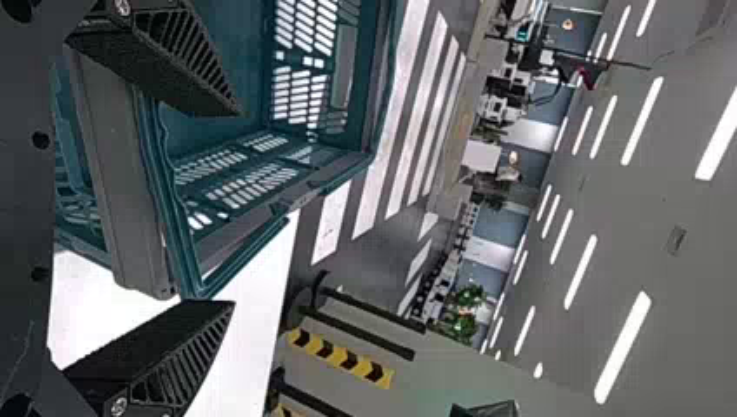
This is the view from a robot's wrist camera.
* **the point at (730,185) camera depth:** 2890 mm
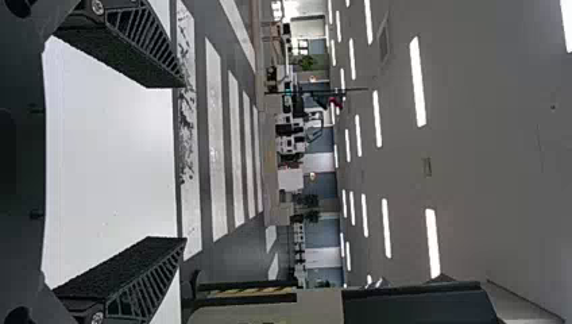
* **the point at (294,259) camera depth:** 12250 mm
